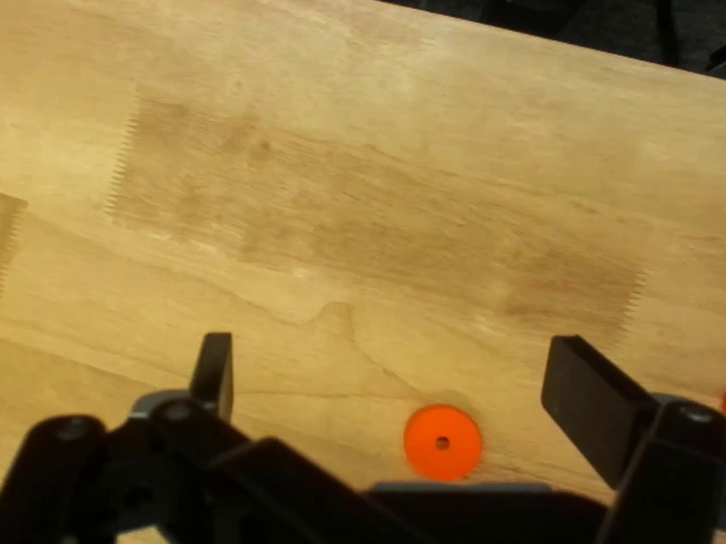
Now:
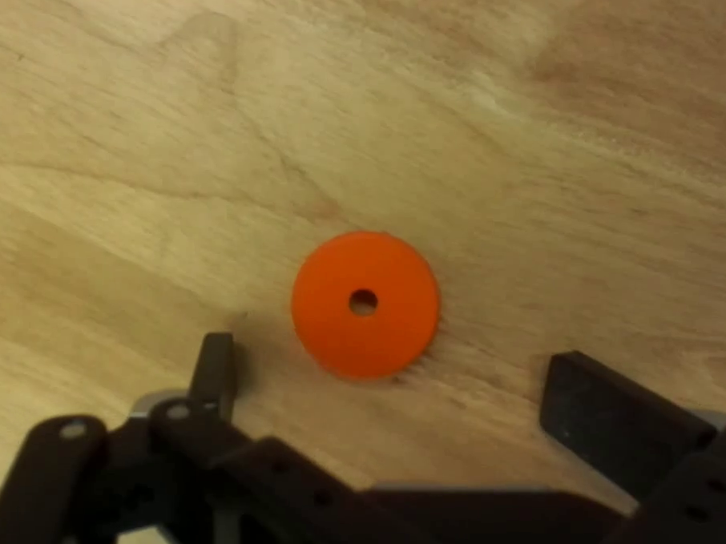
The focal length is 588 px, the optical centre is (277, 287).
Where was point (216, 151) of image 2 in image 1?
[349, 371]
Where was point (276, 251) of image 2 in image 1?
[390, 418]
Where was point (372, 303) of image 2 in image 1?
[445, 440]
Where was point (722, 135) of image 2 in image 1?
[603, 331]
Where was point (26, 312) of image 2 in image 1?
hidden
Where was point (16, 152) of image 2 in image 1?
[241, 386]
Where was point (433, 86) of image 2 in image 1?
[456, 324]
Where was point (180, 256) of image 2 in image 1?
[339, 428]
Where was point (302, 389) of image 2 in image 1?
hidden
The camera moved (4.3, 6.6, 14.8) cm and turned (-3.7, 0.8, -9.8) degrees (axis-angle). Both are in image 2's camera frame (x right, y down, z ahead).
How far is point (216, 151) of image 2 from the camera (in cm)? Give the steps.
Same point in image 1: (349, 371)
Lens distortion: small
With the camera's turn undone = (349, 371) rotated by (3.7, -0.8, 9.8) degrees = (328, 343)
Parallax in y = 343 - 151 = 192 px
Pixels from centre = 343 - 287 = 56 px
Depth = (focal length * move down - pixels from centre * move ahead) / parallax = (588 * 6.6 - 56 * 14.8) / 192 = (3880.8 - 828.8) / 192 = 3052 / 192 = 15.9 cm
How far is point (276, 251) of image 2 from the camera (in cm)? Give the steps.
Same point in image 1: (390, 418)
Lens distortion: small
With the camera's turn undone = (390, 418) rotated by (3.7, -0.8, 9.8) degrees = (360, 395)
Parallax in y = 395 - 251 = 144 px
Pixels from centre = 395 - 287 = 108 px
Depth = (focal length * move down - pixels from centre * move ahead) / parallax = (588 * 6.6 - 108 * 14.8) / 144 = (3880.8 - 1598.4) / 144 = 2282.4 / 144 = 15.9 cm
